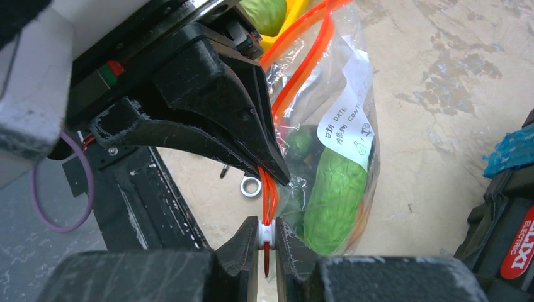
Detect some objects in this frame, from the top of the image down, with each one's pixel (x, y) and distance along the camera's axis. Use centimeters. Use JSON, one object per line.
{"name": "green plush vegetable", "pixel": [301, 141], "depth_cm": 21.6}
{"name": "green plush vegetable", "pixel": [339, 188], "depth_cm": 22.1}

